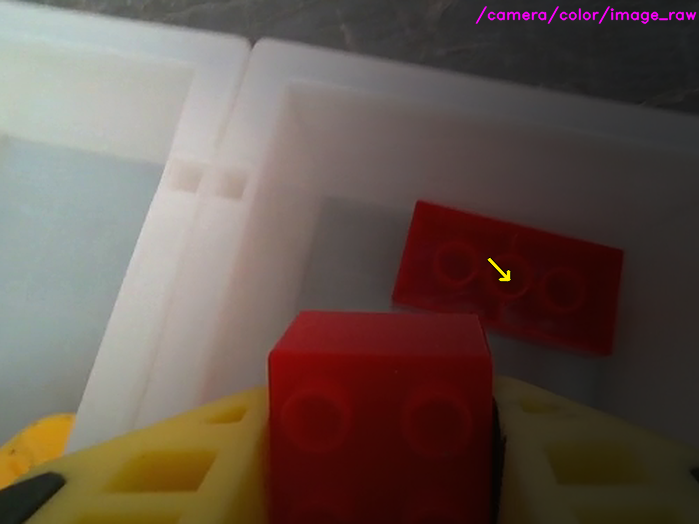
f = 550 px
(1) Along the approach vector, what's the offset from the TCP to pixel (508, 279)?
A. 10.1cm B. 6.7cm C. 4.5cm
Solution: B
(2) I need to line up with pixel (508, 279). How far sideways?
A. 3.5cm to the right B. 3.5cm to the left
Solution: A
